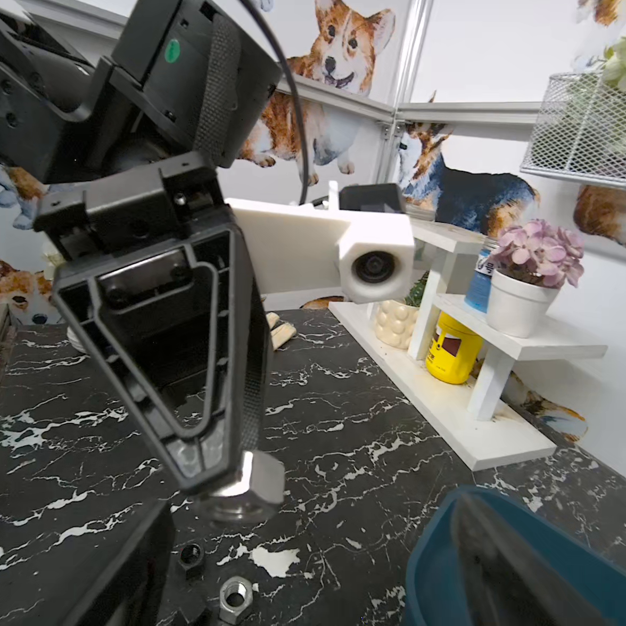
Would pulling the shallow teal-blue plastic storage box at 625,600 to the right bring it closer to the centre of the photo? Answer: no
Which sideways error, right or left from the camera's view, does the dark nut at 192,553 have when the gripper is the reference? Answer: left
